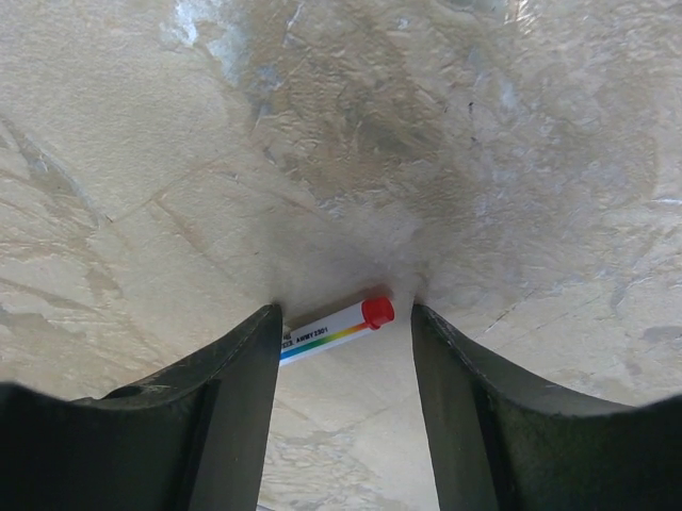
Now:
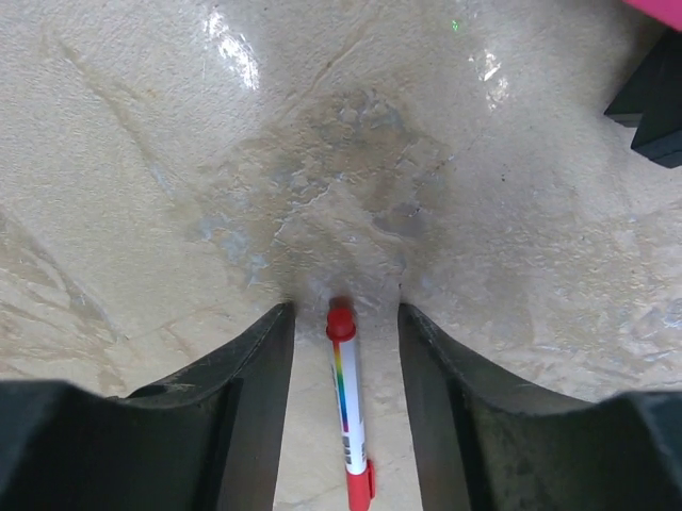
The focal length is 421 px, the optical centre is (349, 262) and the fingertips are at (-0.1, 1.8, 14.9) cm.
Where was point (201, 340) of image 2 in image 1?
[203, 216]
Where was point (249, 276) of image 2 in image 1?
[258, 106]
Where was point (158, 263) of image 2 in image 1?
[130, 93]
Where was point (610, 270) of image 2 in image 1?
out of view
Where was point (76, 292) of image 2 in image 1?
[32, 152]
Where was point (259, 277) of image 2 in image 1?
[271, 107]
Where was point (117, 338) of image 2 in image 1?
[98, 220]
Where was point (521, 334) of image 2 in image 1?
[638, 182]
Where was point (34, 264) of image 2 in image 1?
out of view
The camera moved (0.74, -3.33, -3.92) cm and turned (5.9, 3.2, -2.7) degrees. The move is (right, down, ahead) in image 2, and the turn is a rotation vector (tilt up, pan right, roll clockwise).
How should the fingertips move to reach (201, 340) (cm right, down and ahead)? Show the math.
Same point in image 1: (203, 216)
Lens distortion: small
Corrected for the turn = (203, 216) rotated by (-5.9, -3.2, 2.7) degrees = (179, 252)
Disparity in y = 252 - 340 = -88 px
Pixels from centre = 252 - 262 = -10 px
Depth = (focal length × move down - pixels from centre × move ahead) / disparity = (421 × (-3.33) - (-10) × (-3.92)) / (-88) = (-1401.93 - 39.2) / (-88) = -1441.13 / (-88) = 16.4 cm
Right of the camera = (x - centre x) × depth / focal length = (201 - 349) × 16.4 / 421 = -5.8 cm
Down from the camera = (y - centre y) × depth / focal length = (340 - 262) × 16.4 / 421 = 3.0 cm
From the fingertips = (right, down, depth) - fingertips = (-5.8, 3.0, 16.4) - (-0.1, 1.8, 14.9) = (-5.7, 1.2, 1.5) cm
Would closing now pinch that exact spot? no
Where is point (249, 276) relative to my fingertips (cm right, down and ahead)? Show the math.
Same point in image 1: (258, 106)
Lens distortion: small
Corrected for the turn = (258, 106) rotated by (-5.9, -3.2, 2.7) degrees = (243, 147)
Disparity in y = 147 - 276 = -129 px
Pixels from centre = 147 - 262 = -115 px
Depth = (focal length × move down - pixels from centre × move ahead) / disparity = (421 × (-3.33) - (-115) × (-3.92)) / (-129) = (-1401.93 - 450.8) / (-129) = -1852.73 / (-129) = 14.4 cm
Right of the camera = (x - centre x) × depth / focal length = (249 - 349) × 14.4 / 421 = -3.4 cm
Down from the camera = (y - centre y) × depth / focal length = (276 - 262) × 14.4 / 421 = 0.5 cm
From the fingertips = (right, down, depth) - fingertips = (-3.4, 0.5, 14.4) - (-0.1, 1.8, 14.9) = (-3.3, -1.3, -0.5) cm
Would closing now pinch that exact spot? maybe
